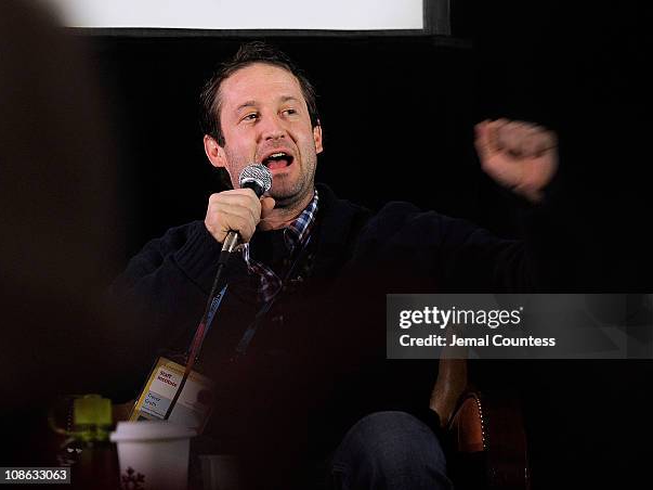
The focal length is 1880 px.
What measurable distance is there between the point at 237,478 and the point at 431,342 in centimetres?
57

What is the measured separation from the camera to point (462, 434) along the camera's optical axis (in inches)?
166

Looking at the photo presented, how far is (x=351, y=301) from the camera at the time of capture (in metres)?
4.51

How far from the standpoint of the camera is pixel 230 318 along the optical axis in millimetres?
4484

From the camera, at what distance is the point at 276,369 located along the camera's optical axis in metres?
4.46

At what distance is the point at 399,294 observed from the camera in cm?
451

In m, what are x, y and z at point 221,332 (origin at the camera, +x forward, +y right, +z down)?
(4.48, -0.25, 0.21)

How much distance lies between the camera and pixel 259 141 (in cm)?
453

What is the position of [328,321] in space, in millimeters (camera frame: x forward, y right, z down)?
(4500, 5, 183)

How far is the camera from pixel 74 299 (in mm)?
4547

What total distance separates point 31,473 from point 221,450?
47 centimetres

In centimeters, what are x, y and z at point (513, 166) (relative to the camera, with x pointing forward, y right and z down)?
(425, 42, -18)

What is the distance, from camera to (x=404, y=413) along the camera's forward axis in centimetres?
417

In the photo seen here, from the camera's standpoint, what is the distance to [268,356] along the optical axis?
14.7 feet

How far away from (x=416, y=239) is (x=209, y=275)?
511mm

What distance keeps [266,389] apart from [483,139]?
2.62ft

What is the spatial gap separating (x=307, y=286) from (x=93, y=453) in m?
0.65

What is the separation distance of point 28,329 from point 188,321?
390 mm
